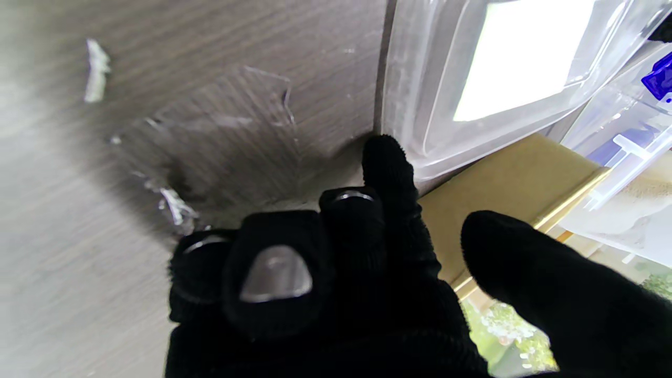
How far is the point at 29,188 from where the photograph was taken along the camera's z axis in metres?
0.063

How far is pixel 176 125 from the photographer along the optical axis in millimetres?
72

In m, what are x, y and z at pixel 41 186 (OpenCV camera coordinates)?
(-0.068, 0.000, 0.064)

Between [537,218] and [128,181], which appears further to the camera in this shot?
[537,218]

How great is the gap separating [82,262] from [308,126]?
0.257 ft

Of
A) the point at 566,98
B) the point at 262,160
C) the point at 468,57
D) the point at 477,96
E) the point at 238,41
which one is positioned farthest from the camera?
the point at 566,98

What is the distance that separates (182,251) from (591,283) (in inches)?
3.38

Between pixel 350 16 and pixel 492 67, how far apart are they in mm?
88

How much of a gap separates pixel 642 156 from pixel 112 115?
346mm

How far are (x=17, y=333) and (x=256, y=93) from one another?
10.4cm

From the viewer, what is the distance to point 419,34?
0.096 m

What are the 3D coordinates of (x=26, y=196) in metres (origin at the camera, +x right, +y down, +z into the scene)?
(-0.071, 0.002, 0.063)

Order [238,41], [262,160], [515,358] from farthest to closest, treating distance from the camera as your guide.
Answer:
[515,358]
[262,160]
[238,41]

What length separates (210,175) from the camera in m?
0.088

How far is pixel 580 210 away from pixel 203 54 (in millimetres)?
682

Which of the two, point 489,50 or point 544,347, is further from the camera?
point 544,347

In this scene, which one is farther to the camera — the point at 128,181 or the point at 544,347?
the point at 544,347

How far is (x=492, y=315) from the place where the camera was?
45.7 cm

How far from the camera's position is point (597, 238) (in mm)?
498

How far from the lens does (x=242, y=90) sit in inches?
2.97

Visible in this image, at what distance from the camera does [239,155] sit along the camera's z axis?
8.9cm

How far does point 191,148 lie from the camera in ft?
0.257

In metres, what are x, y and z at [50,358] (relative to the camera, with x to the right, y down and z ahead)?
(-0.104, 0.061, 0.100)
